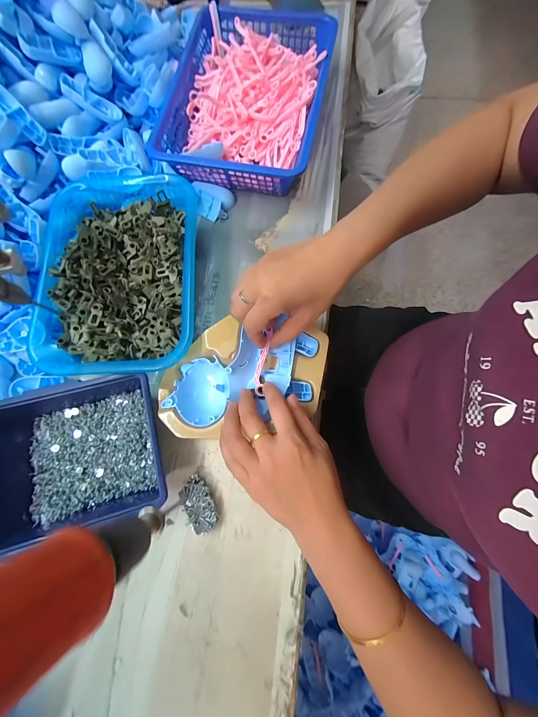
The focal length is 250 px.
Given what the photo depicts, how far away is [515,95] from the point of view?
23.0 cm

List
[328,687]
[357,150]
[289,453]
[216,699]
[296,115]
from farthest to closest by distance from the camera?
1. [357,150]
2. [328,687]
3. [296,115]
4. [216,699]
5. [289,453]

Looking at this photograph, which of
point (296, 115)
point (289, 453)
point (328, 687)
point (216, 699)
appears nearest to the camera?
point (289, 453)

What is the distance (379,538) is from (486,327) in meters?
0.702

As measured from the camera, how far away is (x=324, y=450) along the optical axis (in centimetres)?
23.7

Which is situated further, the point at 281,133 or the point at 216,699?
the point at 281,133

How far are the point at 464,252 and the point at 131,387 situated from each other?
1.341 m

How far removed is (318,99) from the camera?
35.1 cm

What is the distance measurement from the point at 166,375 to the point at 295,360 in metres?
0.151

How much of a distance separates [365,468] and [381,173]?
1.187 meters

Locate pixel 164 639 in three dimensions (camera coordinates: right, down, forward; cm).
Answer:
(-11.2, 30.2, 26.9)

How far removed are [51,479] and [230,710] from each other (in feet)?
0.963

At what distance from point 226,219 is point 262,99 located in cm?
18.1

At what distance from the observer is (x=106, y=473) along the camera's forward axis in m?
0.286

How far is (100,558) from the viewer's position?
0.084 meters

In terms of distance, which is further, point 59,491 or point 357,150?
point 357,150

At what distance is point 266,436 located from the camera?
22.6 centimetres

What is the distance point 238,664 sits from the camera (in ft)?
0.834

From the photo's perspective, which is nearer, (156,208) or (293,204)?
(156,208)

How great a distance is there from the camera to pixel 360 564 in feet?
0.666

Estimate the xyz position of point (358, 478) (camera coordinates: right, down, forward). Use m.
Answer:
(0.146, 0.197, 0.409)

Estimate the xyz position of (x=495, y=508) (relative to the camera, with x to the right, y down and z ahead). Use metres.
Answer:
(0.144, 0.095, 0.159)

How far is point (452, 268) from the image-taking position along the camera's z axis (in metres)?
1.073
